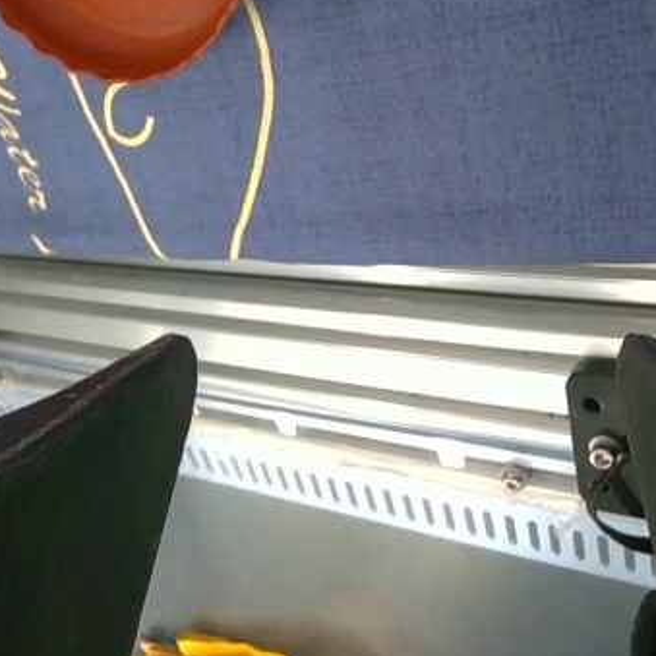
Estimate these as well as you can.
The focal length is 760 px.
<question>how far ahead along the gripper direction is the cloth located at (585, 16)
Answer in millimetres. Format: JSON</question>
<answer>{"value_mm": 115}</answer>
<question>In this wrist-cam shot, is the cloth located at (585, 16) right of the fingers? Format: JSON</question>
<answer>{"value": true}</answer>
